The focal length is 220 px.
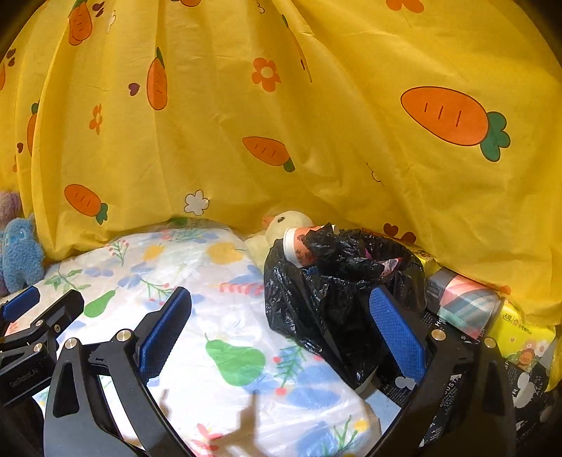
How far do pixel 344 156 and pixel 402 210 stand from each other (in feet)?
0.61

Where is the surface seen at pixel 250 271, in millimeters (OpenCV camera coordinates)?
(-53, 78, 398)

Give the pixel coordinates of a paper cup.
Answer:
(299, 246)

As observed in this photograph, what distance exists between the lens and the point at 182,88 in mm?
425

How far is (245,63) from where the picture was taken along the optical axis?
0.37 metres

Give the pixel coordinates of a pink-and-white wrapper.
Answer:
(390, 264)

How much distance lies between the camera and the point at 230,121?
0.51 metres

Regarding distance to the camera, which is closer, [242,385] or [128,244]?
[242,385]

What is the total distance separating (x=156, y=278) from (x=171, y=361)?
7.95 inches

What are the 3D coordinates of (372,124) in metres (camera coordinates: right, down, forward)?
(0.158, -0.177, 0.310)

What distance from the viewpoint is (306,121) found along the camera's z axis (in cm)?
47.0

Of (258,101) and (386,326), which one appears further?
(258,101)

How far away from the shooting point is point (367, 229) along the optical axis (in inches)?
19.77

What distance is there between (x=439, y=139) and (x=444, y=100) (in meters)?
0.06

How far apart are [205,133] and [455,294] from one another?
65.5 cm

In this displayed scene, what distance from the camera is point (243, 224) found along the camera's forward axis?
62.7 cm

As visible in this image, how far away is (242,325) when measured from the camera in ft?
0.90

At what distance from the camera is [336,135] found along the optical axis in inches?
17.21

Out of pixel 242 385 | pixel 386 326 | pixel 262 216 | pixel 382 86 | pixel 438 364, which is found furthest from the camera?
pixel 262 216

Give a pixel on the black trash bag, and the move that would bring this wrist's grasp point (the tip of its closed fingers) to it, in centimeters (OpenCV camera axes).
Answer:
(337, 292), offset (6.2, 3.1, 9.3)
